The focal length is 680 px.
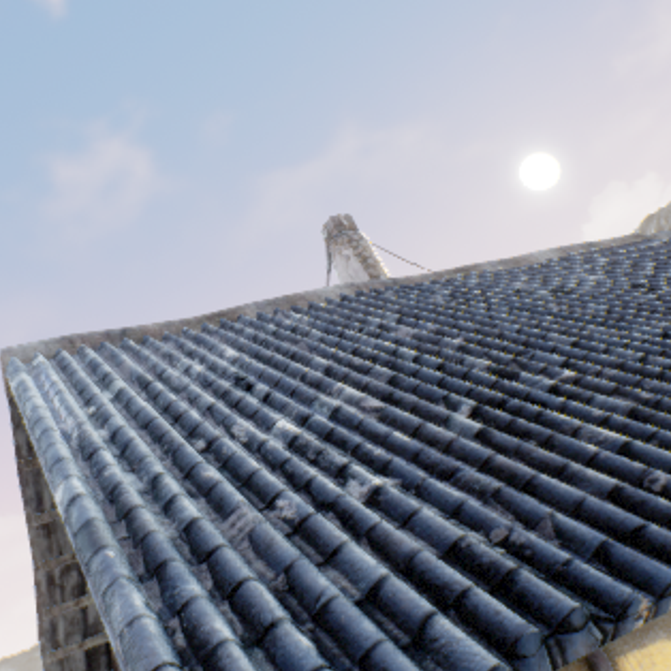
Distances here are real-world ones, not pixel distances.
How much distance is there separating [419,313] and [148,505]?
11.2 feet

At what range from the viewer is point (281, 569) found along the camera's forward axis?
98.0 inches

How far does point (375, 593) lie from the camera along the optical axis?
234cm

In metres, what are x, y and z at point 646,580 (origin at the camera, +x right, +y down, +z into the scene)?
(0.94, 0.74, 2.39)

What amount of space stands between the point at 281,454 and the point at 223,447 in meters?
0.31

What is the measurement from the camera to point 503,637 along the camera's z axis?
2.14 metres

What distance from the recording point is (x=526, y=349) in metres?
4.75

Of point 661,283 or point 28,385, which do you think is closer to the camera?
point 28,385

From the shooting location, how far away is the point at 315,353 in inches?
203

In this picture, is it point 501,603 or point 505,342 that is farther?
point 505,342

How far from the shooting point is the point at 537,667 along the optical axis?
2.15 m

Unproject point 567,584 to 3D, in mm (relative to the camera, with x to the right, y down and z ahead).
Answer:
(710, 771, 2407)

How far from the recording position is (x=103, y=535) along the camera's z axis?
2676 millimetres

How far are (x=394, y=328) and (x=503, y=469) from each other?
8.39 ft

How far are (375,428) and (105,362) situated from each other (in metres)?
2.65

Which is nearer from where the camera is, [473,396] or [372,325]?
[473,396]

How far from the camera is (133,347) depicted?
18.2 feet

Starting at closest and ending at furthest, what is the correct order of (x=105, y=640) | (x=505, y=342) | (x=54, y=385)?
(x=54, y=385)
(x=505, y=342)
(x=105, y=640)

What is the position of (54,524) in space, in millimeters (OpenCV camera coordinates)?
(-2549, 1693, 6142)

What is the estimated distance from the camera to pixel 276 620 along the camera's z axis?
86.4 inches

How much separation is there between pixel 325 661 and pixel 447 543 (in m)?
0.71

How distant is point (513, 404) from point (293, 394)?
128 centimetres

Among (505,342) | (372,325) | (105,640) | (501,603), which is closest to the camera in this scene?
(501,603)
